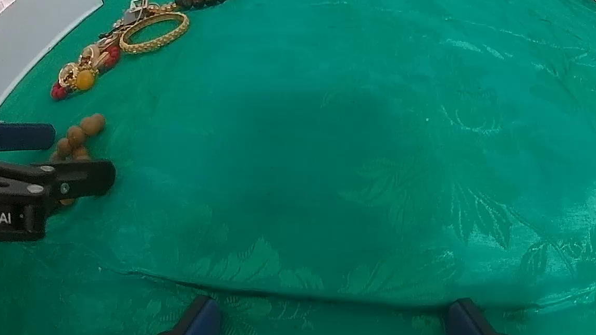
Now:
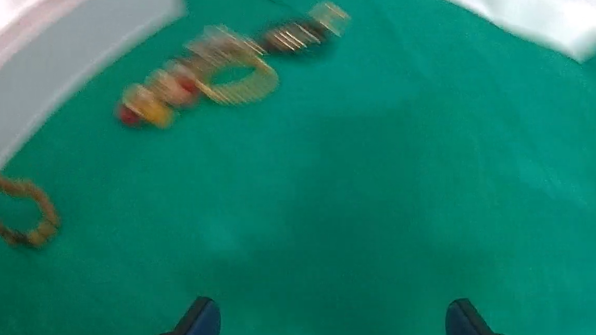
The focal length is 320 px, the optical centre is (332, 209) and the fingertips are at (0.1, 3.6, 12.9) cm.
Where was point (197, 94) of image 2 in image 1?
[117, 53]
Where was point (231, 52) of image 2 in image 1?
[149, 15]
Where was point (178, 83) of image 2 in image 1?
[100, 50]
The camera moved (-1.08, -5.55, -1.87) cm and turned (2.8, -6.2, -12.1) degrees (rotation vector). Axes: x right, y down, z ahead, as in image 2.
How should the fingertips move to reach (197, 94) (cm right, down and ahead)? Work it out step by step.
Same point in image 1: (117, 53)
Lens distortion: too large to triangulate
Depth ≈ 24.9 cm
Right of the camera ≈ -11.8 cm
Down from the camera ≈ -10.1 cm
Offset = (right, down, depth) - fingertips = (-11.8, -10.1, 24.9) - (0.1, 3.6, 12.9) = (-11.9, -13.7, 12.0) cm
Between the fingers? no
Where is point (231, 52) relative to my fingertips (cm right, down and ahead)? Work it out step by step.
Same point in image 1: (149, 15)
Lens distortion: too large to triangulate
Depth ≈ 27.6 cm
Right of the camera ≈ -10.0 cm
Down from the camera ≈ -15.5 cm
Offset = (right, down, depth) - fingertips = (-10.0, -15.5, 27.6) - (0.1, 3.6, 12.9) = (-10.1, -19.1, 14.7) cm
Between the fingers? no
